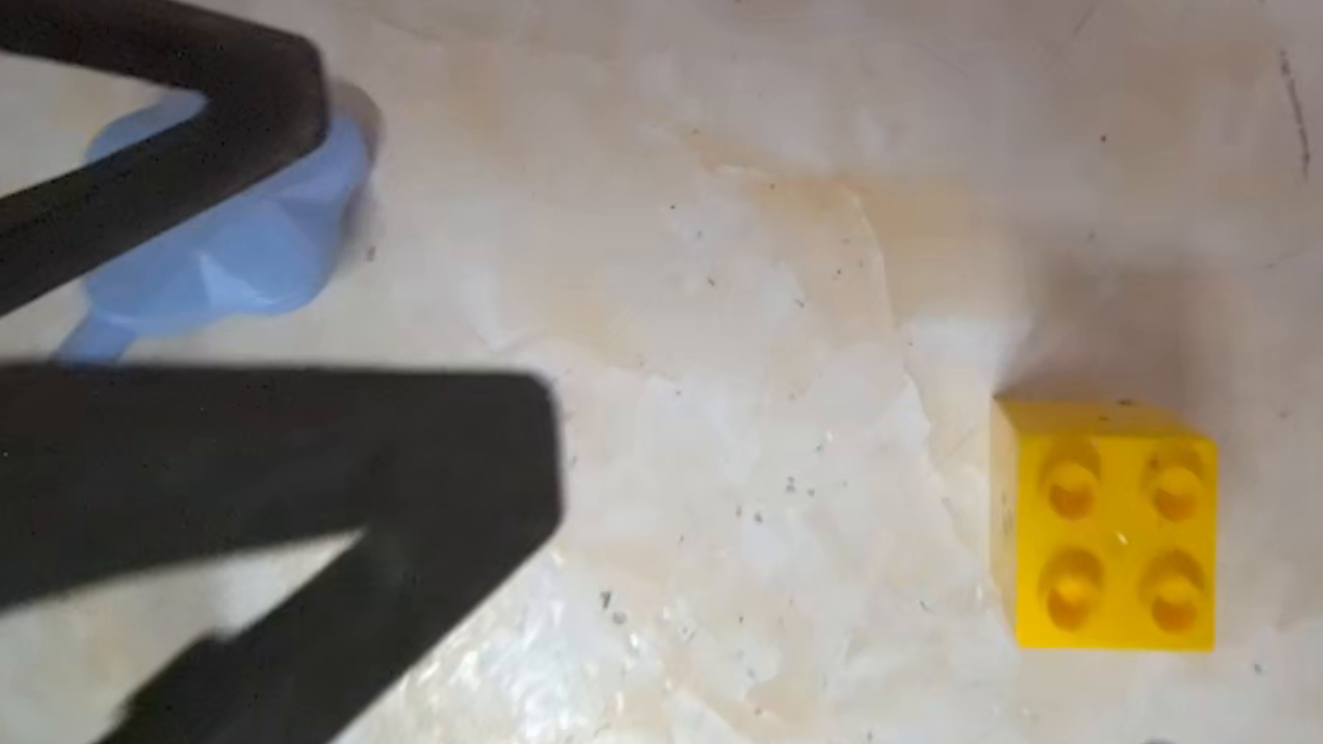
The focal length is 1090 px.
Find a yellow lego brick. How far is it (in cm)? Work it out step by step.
Position in the image: (1099, 468)
Opposite edges: (995, 522), (1214, 528)
Span in pixels = sqrt((1214 - 995)^2 + (528 - 522)^2) = 219 px
Actual span: about 3.4 cm
Distance from the camera = focal length * actual span / span in pixels = 1090 * 3.4 / 219 = 16.9 cm
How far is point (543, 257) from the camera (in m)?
0.214
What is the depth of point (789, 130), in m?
0.213
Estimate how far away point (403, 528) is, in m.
0.083
